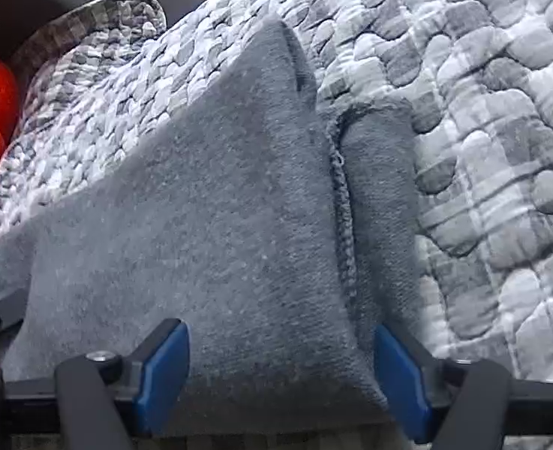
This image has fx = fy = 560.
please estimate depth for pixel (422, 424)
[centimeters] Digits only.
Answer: 8.5
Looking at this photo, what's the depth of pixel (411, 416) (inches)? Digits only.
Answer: 3.6
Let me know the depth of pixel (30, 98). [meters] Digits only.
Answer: 0.615
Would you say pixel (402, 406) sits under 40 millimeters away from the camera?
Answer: no
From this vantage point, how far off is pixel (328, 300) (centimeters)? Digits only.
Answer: 14.9
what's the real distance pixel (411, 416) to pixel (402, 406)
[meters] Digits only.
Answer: 0.005
